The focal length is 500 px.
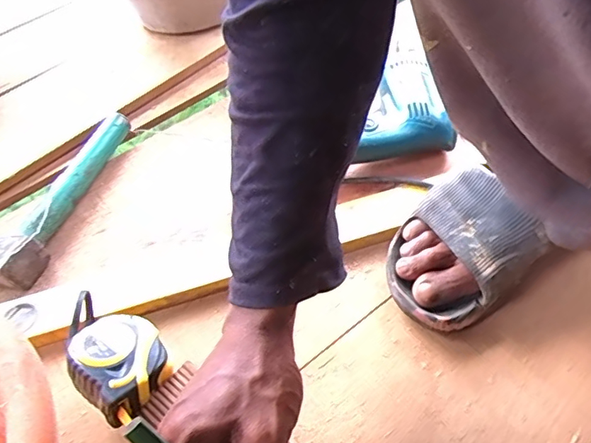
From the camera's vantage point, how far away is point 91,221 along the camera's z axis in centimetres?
58.3

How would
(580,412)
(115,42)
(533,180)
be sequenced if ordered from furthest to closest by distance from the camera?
1. (115,42)
2. (580,412)
3. (533,180)

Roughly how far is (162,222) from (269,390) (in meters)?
0.317

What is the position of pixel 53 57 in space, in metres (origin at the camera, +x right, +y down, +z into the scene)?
(-0.478, -0.324, 1.004)

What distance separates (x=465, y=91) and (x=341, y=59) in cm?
7.6

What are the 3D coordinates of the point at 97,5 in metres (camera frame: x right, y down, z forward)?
(-0.461, -0.504, 1.180)

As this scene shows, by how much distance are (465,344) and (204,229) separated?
0.284 metres

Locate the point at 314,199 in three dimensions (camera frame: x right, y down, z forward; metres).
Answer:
(0.012, -0.014, 0.313)

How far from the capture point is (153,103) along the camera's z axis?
2.350 ft

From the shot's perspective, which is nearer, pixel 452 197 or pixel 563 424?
pixel 563 424

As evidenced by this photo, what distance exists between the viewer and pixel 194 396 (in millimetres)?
289

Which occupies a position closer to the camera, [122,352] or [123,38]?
[122,352]

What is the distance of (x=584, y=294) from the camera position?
449 millimetres

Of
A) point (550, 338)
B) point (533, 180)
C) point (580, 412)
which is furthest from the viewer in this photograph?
point (550, 338)

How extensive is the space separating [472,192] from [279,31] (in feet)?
0.806

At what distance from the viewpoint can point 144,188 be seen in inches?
24.20

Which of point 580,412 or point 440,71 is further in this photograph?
point 580,412

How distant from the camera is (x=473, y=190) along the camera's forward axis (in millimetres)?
445

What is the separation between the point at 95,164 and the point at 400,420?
17.97 inches

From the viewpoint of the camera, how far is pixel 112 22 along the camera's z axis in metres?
1.267

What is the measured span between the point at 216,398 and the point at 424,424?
19.5cm

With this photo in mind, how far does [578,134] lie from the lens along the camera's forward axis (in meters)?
0.267

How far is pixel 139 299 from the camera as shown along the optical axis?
0.489m
